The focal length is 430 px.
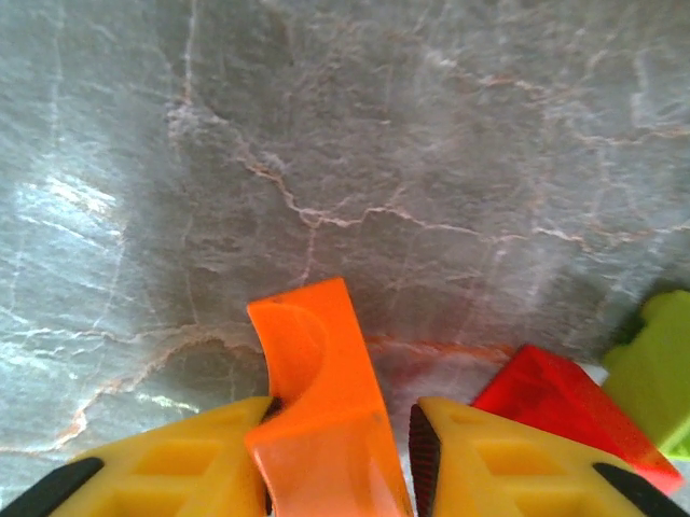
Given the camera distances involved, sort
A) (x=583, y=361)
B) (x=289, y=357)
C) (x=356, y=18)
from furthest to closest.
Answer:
(x=583, y=361), (x=289, y=357), (x=356, y=18)

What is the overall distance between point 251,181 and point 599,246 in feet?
0.24

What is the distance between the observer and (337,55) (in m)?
0.06

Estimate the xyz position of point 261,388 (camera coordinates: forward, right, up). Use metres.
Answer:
(0.092, -0.017, -0.028)

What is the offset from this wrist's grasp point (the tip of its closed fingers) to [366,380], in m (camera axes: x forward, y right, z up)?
(-0.035, 0.002, 0.018)

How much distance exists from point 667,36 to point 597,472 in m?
0.07

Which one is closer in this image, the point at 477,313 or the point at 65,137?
the point at 65,137

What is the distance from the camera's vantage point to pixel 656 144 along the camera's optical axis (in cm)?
7.9

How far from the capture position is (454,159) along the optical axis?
0.242 ft

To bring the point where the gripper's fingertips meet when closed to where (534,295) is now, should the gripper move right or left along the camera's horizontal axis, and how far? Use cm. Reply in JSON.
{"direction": "right", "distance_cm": 4.2}

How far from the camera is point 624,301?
99mm

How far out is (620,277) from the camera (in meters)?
0.10

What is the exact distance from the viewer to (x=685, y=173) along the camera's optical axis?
0.08 metres

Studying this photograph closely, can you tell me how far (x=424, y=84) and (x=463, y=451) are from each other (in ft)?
0.19

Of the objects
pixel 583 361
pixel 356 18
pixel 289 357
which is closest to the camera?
pixel 356 18

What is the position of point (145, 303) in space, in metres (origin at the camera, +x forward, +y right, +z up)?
(0.077, -0.035, -0.008)

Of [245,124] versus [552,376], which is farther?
[552,376]

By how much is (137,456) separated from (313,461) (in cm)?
2.9

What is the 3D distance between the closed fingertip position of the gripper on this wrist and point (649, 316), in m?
0.07

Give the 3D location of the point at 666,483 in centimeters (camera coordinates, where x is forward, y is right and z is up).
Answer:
(8.0, 6.2, -4.3)

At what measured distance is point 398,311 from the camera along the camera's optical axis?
0.09m

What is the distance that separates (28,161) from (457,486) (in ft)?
0.27

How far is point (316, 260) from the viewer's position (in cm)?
7.9

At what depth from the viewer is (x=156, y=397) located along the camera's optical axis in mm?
89

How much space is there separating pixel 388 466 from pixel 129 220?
0.06 metres
